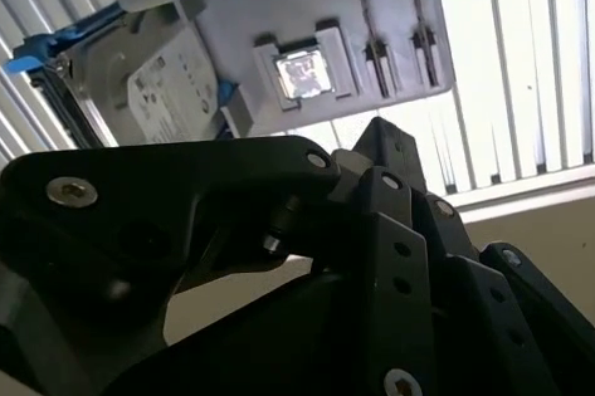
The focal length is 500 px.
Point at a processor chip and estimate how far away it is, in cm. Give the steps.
Pixel: (302, 68)
Endpoints: (279, 81), (327, 68)
Size in pixels = √((327 - 279)² + (81 - 68)²) = 50 px
True size ≈ 3.6 cm
Depth = focal length × true size / size in pixels = 500 × 3.6 / 50 = 36.0 cm
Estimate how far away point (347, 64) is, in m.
0.36
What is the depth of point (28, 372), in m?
0.07
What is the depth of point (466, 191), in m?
0.44
